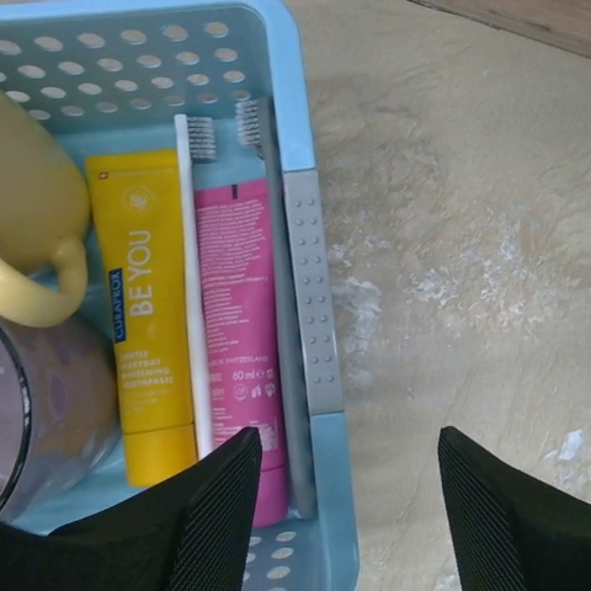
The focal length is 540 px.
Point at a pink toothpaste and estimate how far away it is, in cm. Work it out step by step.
Pixel: (235, 239)
Edges: (208, 357), (276, 352)
Apparent span = sqrt((276 - 208)^2 + (357 - 352)^2) = 68 px
Real span: about 2.9 cm
Distance from the camera = focal length * real span / apparent span = 540 * 2.9 / 68 = 23.0 cm
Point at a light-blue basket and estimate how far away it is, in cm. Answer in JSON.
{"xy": [112, 64], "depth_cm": 20.4}
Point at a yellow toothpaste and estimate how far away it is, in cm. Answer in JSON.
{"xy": [133, 179], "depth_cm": 24.0}
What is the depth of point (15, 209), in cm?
17.8
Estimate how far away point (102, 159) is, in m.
0.241
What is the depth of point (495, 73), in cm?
26.6
